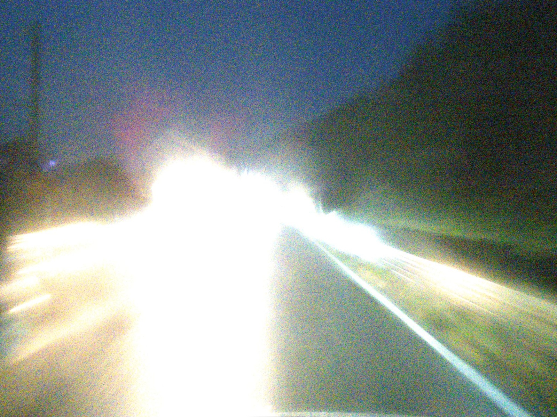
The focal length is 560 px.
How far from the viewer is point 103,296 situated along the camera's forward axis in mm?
9674

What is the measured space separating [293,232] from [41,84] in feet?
184

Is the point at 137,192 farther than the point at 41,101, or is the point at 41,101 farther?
the point at 137,192

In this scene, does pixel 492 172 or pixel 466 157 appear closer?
pixel 492 172

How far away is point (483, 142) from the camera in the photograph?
20494mm

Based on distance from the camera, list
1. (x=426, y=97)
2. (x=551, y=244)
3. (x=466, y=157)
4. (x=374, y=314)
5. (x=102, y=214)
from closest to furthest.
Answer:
1. (x=374, y=314)
2. (x=551, y=244)
3. (x=466, y=157)
4. (x=102, y=214)
5. (x=426, y=97)

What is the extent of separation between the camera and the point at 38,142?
24.6 meters

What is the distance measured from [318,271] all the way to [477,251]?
3760 mm

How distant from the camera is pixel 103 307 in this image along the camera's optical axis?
8334mm

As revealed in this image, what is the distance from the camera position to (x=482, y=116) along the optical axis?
71.3 ft

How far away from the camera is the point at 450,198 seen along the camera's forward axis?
2093 centimetres

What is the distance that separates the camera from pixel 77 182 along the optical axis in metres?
20.3

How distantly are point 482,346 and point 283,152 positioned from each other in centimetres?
7303

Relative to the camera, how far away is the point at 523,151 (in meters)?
17.1

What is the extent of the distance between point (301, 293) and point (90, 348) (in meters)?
4.82

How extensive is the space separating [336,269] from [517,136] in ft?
26.0

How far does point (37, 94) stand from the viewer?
2455 cm

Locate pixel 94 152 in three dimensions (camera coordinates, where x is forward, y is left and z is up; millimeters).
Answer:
(23258, 7563, 2217)

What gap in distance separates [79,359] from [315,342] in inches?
102

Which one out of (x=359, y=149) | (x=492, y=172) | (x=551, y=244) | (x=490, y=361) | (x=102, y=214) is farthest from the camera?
(x=359, y=149)

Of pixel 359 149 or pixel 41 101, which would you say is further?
pixel 359 149

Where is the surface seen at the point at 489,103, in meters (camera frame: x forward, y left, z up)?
(23.30, -8.86, 4.22)

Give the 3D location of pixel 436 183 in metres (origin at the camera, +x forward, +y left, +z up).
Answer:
(24.87, -7.05, 1.08)
